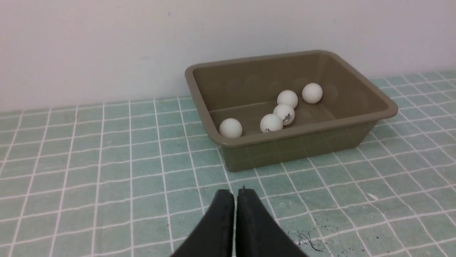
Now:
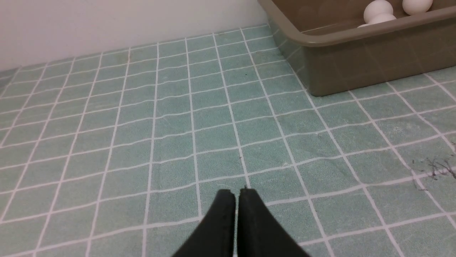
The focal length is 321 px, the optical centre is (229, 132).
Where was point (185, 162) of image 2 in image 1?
[123, 228]
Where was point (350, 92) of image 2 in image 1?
[254, 170]
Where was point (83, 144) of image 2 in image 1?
[33, 206]
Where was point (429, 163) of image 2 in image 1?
[298, 234]
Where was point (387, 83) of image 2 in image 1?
[281, 164]
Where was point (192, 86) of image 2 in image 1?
[132, 153]
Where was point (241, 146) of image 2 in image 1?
[169, 214]
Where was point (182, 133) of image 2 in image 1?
[122, 200]
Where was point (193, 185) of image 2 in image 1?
[129, 250]
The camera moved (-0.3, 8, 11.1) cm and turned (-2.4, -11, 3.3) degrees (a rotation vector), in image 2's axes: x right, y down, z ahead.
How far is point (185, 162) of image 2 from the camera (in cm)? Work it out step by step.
In image 1: (123, 228)
Lens distortion: small
Corrected for the turn = (123, 228) rotated by (2.4, 11, -3.3) degrees = (194, 214)
Shift in y = 214 - 162 = 52 px
Pixels from centre = 214 - 132 = 82 px
Depth = (focal length * move down - pixels from centre * move ahead) / shift = (321 * 8 - 82 * 11.1) / 52 = (2568 - 910.2) / 52 = 1657.8 / 52 = 31.9 cm
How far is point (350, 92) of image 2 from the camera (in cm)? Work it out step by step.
In image 1: (254, 170)
Lens distortion: small
Corrected for the turn = (254, 170) rotated by (2.4, 11, -3.3) degrees = (319, 154)
Shift in y = 154 - 92 = 62 px
Pixels from centre = 154 - 132 = 22 px
Depth = (focal length * move down - pixels from centre * move ahead) / shift = (321 * 8 - 22 * 11.1) / 62 = (2568 - 244.2) / 62 = 2323.8 / 62 = 37.5 cm
